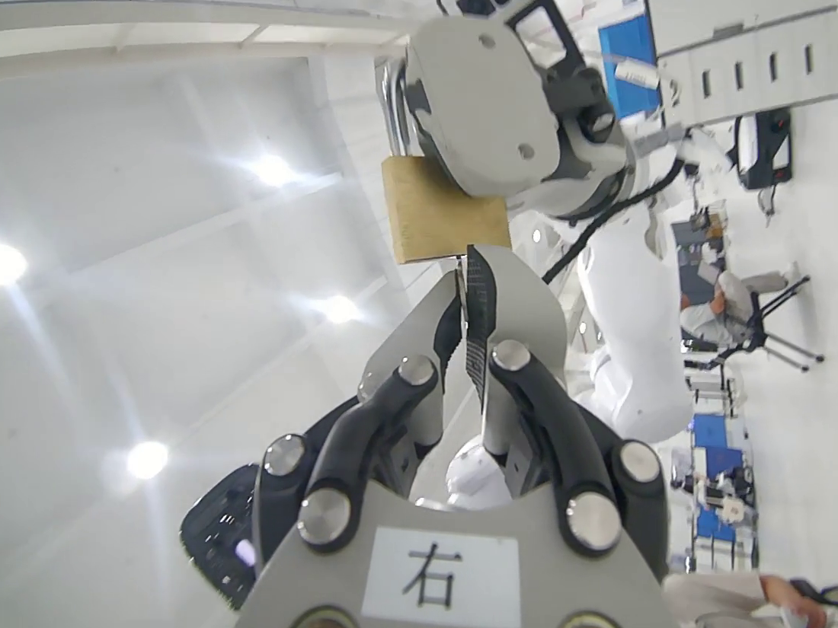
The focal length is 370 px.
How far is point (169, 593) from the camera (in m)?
2.35
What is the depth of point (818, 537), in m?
2.34
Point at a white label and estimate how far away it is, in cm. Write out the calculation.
Position in the image: (423, 576)
Edges: (369, 572), (520, 586)
Size in pixels = sqrt((520 - 369)**2 + (586 - 572)**2) = 152 px
Real size ~ 2.3 cm
Distance = focal length * real size / size in pixels = 370 * 2.3 / 152 = 5.6 cm
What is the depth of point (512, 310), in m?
0.10
